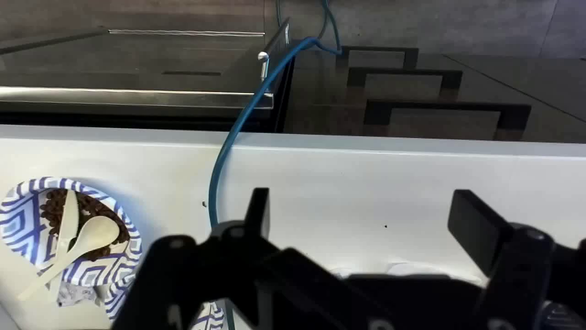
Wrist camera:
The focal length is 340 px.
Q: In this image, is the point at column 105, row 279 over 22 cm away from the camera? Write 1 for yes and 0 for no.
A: 1
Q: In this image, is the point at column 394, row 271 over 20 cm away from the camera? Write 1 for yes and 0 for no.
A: 1
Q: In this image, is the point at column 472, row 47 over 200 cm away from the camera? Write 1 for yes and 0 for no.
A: 0
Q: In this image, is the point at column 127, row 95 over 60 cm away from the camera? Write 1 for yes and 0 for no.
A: 0
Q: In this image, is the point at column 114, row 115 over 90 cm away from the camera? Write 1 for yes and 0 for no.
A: 0
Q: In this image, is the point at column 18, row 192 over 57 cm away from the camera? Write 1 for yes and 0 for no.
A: 0
